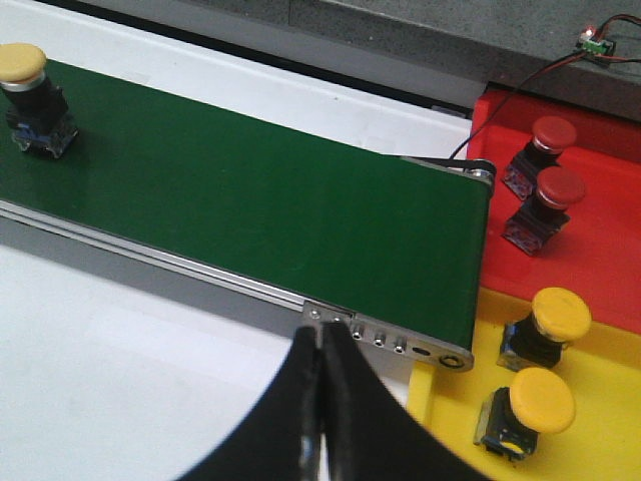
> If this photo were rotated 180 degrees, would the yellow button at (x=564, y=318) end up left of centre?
Yes.
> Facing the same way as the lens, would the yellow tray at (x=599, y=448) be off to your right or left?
Right.
